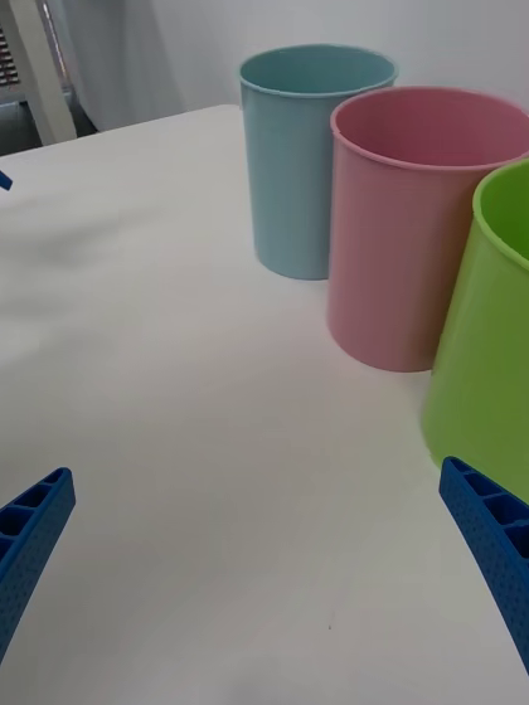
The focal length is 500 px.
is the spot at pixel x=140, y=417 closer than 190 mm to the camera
No.
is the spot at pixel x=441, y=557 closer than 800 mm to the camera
Yes.
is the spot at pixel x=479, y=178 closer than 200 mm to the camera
No.
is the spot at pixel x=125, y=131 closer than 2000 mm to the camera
Yes.
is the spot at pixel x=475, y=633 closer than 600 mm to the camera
Yes.
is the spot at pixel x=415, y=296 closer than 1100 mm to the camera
Yes.
